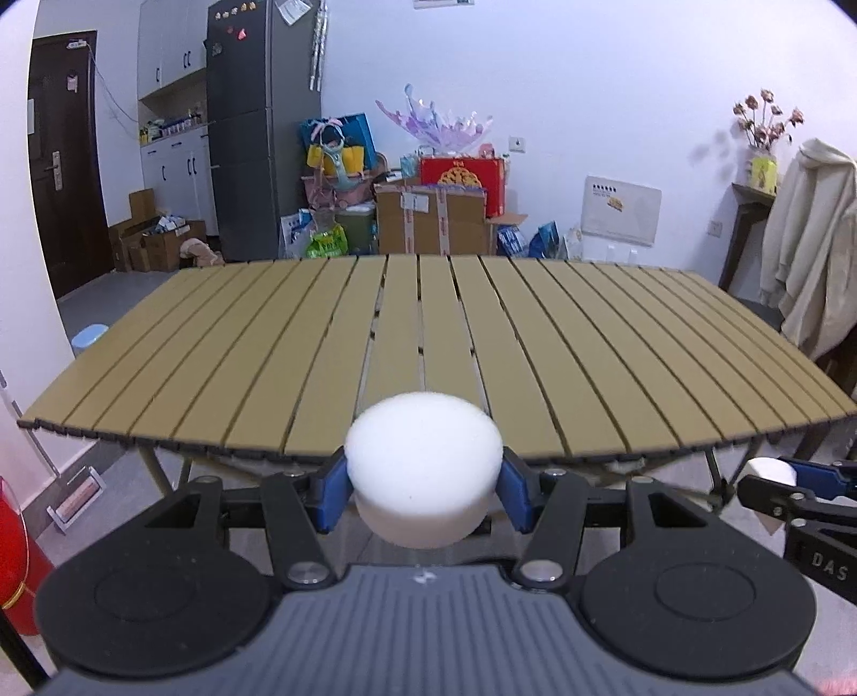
the round white foam disc at (423, 455)_width (m):
0.05
camera-to-grey fridge distance (m):
1.63
